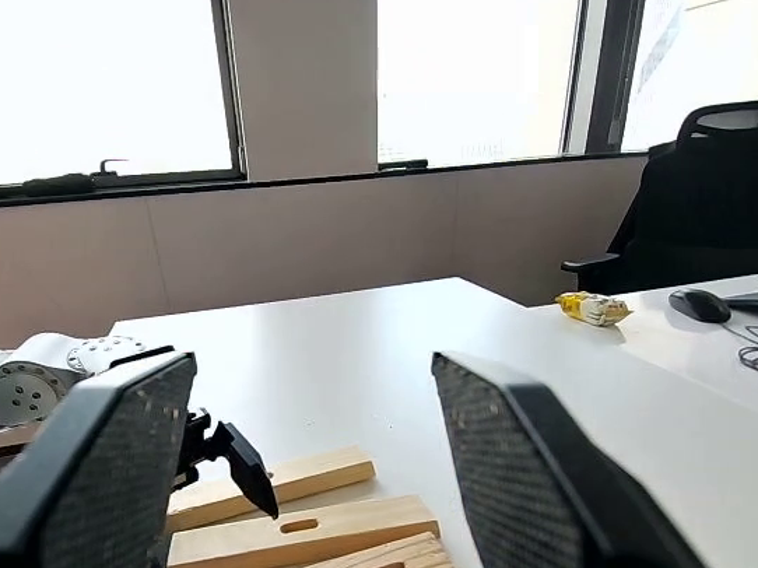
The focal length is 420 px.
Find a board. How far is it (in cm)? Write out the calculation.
Pixel: (319, 533)
Endpoints: (168, 560), (431, 513)
Apparent size = sqrt((431 - 168)^2 + (560 - 513)^2) = 267 px
Actual size ≈ 19.8 cm
Distance = focal length * actual size / apparent size = 420 * 19.8 / 267 = 31.1 cm
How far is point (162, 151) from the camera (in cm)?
143.4
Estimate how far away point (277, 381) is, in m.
0.581
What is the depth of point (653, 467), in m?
0.384
